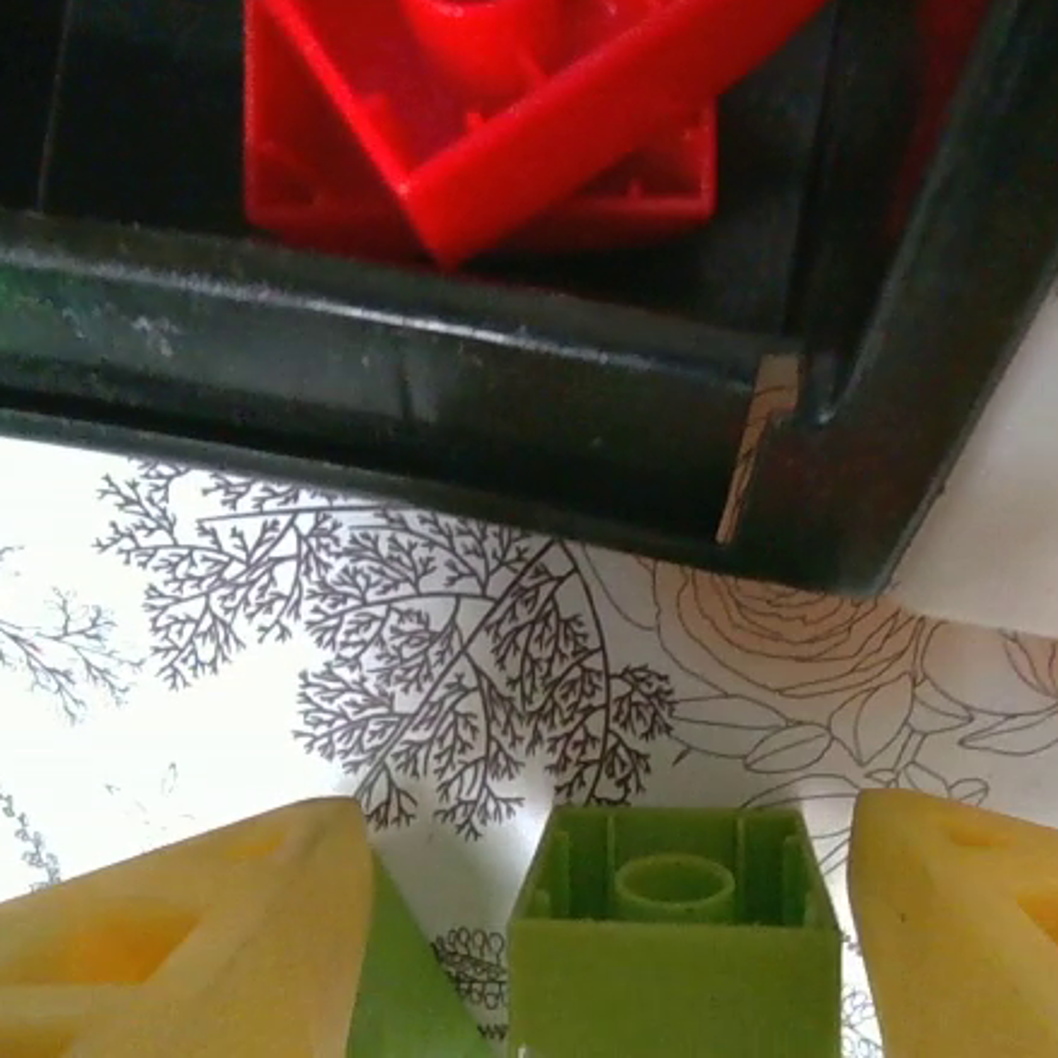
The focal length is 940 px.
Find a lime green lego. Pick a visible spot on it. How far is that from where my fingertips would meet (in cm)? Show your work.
Where the fingertips would meet: pixel (612, 837), depth ≈ 9.3 cm
Lime green lego: pixel (671, 962), depth ≈ 8.7 cm
Forward = object depth - fingertip depth = 8.7 - 9.3 = -0.6 cm
Right of the fingertips ≈ 0.5 cm
Down from the fingertips ≈ 1.0 cm
Total distance = sqrt(forward^2 + right^2 + down^2) = sqrt((-0.6)^2 + 0.5^2 + 1.0^2) = 1.3 cm
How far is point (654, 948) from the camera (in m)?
0.088
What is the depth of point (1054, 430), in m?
0.064
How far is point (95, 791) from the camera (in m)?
0.125
